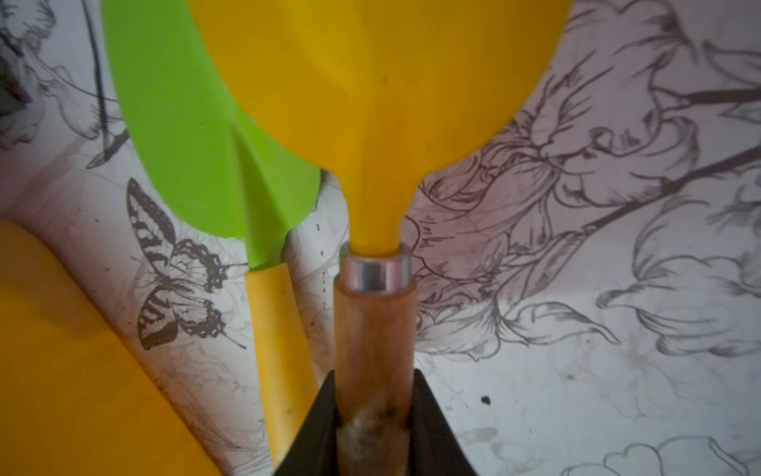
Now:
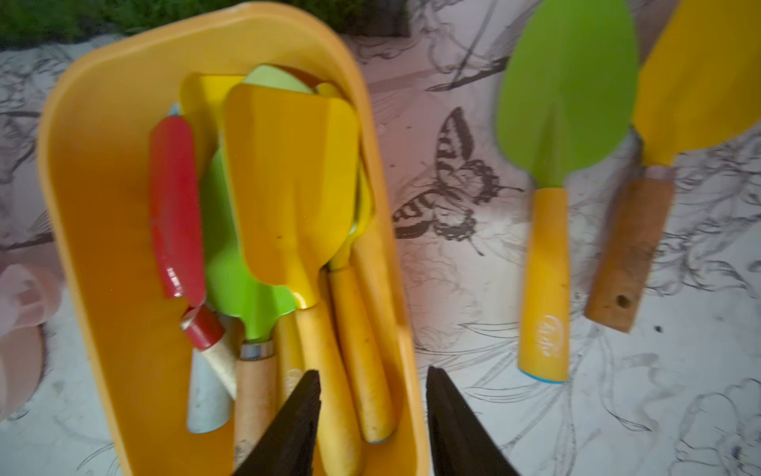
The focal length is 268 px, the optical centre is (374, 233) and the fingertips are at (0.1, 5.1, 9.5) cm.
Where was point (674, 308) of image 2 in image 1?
[500, 372]
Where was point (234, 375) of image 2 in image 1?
out of view
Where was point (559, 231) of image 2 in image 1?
[274, 338]
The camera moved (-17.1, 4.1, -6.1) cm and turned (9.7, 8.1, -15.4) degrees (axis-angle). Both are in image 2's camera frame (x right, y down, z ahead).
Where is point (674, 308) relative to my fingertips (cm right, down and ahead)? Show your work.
Match in image 1: (500, 372)
Lens distortion: small
Without the rotation = (500, 372) rotated by (-9.7, -8.1, 15.4) degrees = (419, 454)
Shift in x = 419 - 674 = -255 px
Pixels from centre = 419 - 374 = 45 px
Depth = (focal length * move right - pixels from centre * move ahead) / shift = (268 * (-17.1) - 45 * (-6.1)) / (-255) = (-4582.8 - (-274.5)) / (-255) = -4308.3 / (-255) = 16.9 cm
Right of the camera ≈ 19.1 cm
Down from the camera ≈ 4.4 cm
Offset = (right, down, depth) - fingertips = (19.1, 4.4, 16.9) - (0.1, 5.1, 9.5) = (19.0, -0.7, 7.4) cm
Would the fingertips close on that exact spot? no
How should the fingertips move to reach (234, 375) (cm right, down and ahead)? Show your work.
Match in image 1: out of view, so can't triangulate
Estimated depth ≈ 16.5 cm
Right of the camera ≈ -8.7 cm
Down from the camera ≈ 8.2 cm
Offset = (right, down, depth) - fingertips = (-8.7, 8.2, 16.5) - (0.1, 5.1, 9.5) = (-8.8, 3.1, 7.0) cm
Would the fingertips close on that exact spot? no
